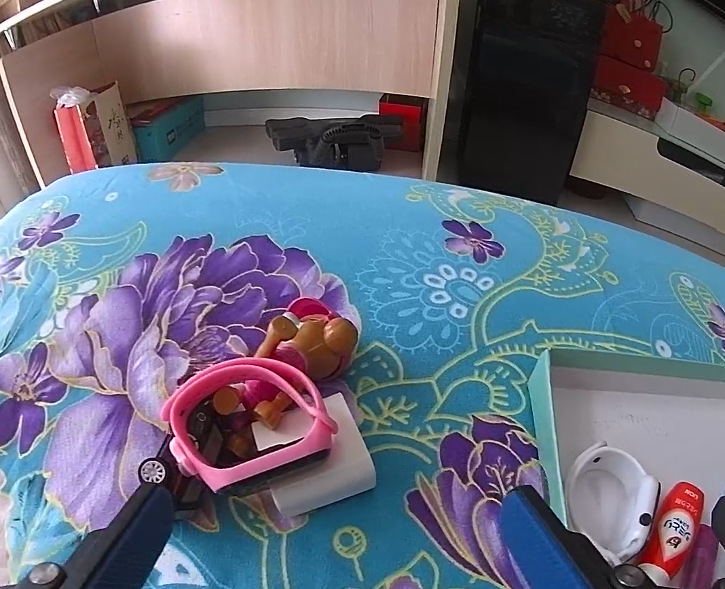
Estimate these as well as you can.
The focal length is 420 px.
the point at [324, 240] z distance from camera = 28.7 cm
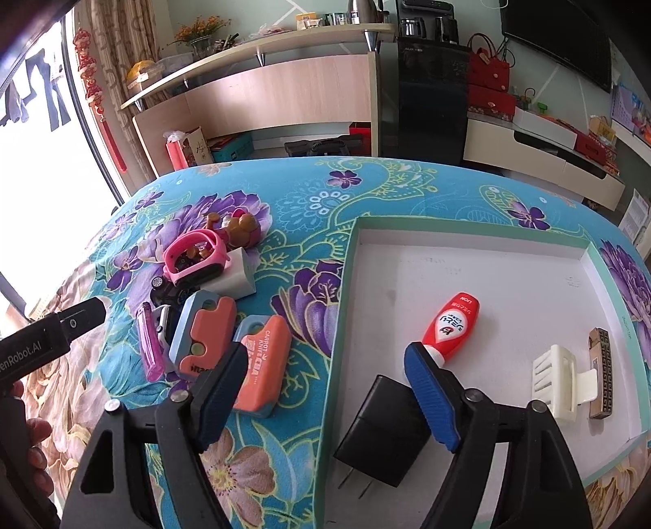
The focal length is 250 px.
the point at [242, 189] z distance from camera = 32.7 cm
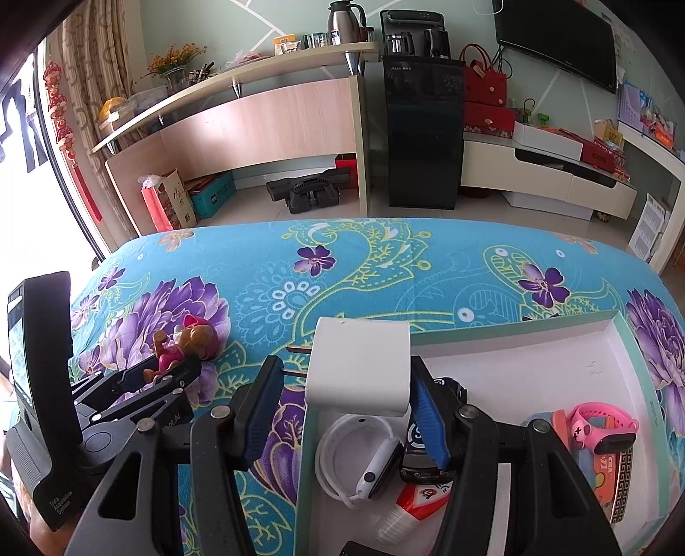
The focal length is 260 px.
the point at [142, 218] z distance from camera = 108.8 cm
